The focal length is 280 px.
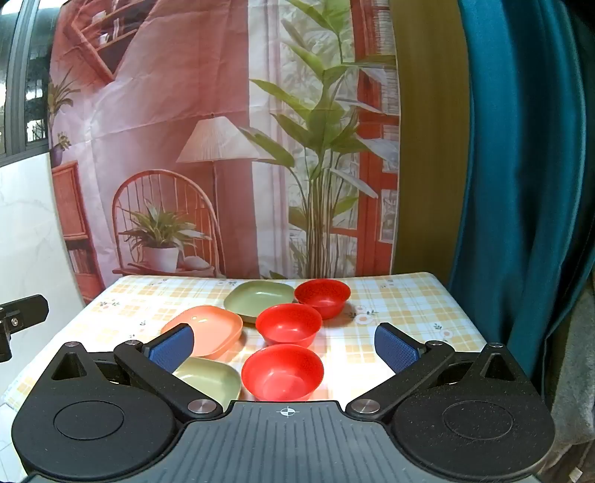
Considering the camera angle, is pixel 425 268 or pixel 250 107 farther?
pixel 425 268

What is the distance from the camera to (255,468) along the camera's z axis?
40 mm

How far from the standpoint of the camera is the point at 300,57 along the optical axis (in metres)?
0.59

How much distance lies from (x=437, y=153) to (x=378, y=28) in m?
0.39

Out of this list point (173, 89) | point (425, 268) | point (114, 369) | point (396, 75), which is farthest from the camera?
point (425, 268)

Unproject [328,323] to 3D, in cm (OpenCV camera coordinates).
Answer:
(8.6, 13.2, 56.5)

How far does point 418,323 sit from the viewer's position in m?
0.53

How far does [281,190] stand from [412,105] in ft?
1.45

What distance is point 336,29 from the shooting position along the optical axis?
0.54m

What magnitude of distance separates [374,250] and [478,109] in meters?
0.50

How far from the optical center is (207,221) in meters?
0.81

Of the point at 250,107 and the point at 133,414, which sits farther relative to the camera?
the point at 250,107

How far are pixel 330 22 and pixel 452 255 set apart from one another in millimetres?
782

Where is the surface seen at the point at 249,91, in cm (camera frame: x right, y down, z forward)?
(-10.0, -44.7, 64.2)

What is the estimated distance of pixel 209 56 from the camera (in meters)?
0.60

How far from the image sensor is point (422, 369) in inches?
2.75

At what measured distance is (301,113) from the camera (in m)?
0.66

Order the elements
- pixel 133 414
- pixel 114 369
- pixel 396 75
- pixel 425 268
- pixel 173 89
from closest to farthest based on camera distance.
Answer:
pixel 133 414 < pixel 114 369 < pixel 396 75 < pixel 173 89 < pixel 425 268

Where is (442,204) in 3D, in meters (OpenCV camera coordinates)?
(0.457, -0.160, 0.719)

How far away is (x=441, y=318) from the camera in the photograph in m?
0.54

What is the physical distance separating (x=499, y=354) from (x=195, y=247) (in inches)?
33.84

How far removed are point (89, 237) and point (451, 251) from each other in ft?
4.25

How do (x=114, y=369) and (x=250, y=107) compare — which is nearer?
(x=114, y=369)
